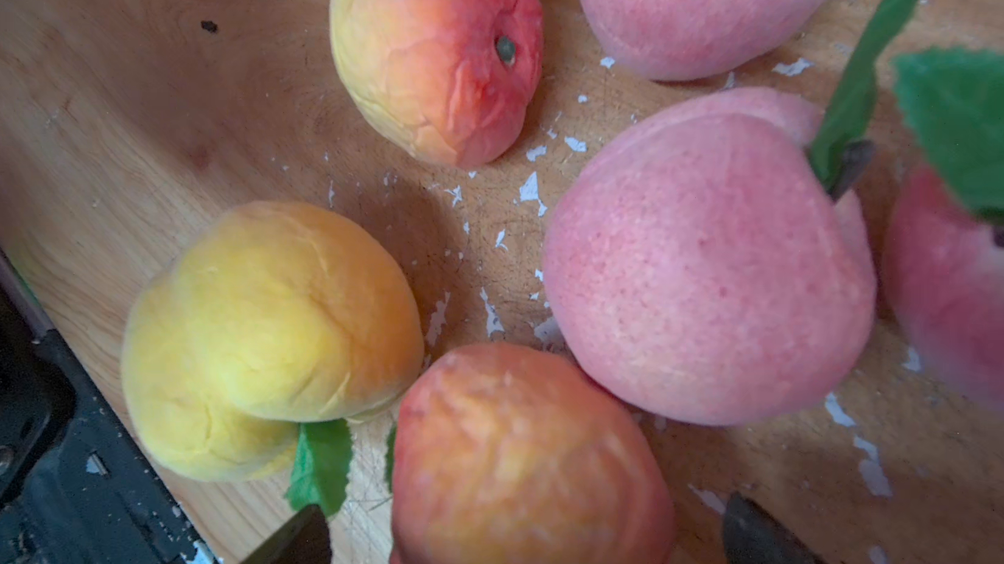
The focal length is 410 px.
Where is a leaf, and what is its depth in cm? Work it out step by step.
Location: (322, 462)
Endpoints: (295, 459), (349, 471)
Apparent span = √((349 - 295)² + (471 - 459)²) = 55 px
Actual span ≈ 1.4 cm
Distance = focal length · actual span / apparent span = 410 · 1.4 / 55 = 10.4 cm
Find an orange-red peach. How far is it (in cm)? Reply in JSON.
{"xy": [534, 510], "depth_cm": 7.8}
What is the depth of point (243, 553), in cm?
16.4
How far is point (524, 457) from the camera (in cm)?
8.1
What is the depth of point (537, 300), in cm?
15.2
